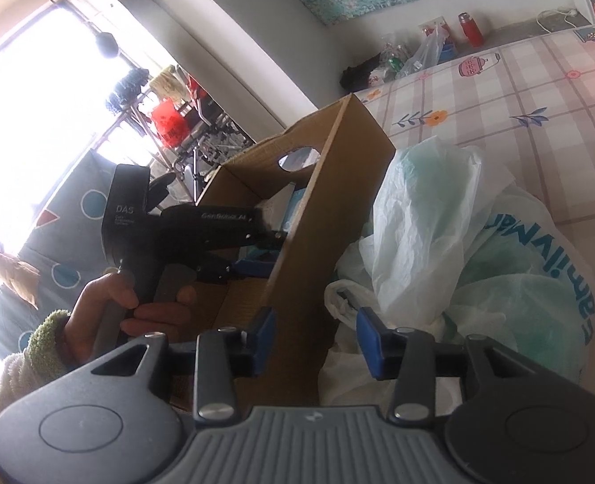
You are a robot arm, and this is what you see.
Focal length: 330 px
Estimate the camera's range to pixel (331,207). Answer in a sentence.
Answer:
In this image, the depth of pixel (331,207) is roughly 29.6 cm.
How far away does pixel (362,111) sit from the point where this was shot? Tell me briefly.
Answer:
Pixel (362,111) is at a depth of 36.3 cm.
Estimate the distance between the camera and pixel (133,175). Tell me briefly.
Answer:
The distance from the camera to pixel (133,175) is 26.9 cm.
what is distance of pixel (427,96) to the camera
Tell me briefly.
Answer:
Judging by eye, pixel (427,96) is 46.8 cm from the camera.
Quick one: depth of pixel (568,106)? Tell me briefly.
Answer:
The z-distance from the camera to pixel (568,106) is 25.9 cm.
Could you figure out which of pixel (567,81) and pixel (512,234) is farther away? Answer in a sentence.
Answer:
Comparing how far pixel (567,81) and pixel (512,234) are from the camera, the farther is pixel (567,81).
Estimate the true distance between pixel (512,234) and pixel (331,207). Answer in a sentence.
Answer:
In the real scene, pixel (512,234) and pixel (331,207) are separated by 16.3 cm, point to point.
